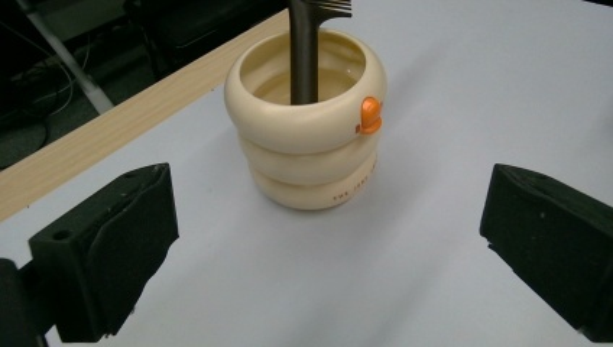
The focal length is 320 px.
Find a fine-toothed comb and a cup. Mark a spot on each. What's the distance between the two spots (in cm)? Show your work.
Fine-toothed comb: pixel (302, 64), depth ≈ 19.7 cm
Cup: pixel (310, 142), depth ≈ 17.8 cm
Offset across the image ≈ 5.1 cm
Depth offset = 19.7 - 17.8 = 1.9 cm
Total distance = √(offset across the image² + depth offset²) = √(5.1² + 1.9²) = 5.4 cm
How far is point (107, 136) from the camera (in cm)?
34.9
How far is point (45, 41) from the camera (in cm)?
142.3
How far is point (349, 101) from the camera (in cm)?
17.1
